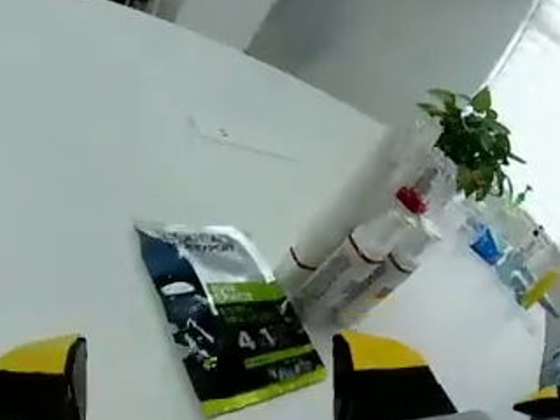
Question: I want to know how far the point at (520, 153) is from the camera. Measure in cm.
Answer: About 208.2 centimetres.

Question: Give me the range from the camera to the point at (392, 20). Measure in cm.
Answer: About 262.0 centimetres.

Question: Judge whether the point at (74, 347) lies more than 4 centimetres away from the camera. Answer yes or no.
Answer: Yes.

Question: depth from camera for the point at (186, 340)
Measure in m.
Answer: About 0.215 metres.

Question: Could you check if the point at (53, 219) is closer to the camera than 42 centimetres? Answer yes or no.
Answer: Yes.

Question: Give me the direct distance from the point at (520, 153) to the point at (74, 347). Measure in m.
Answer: About 2.641 metres.

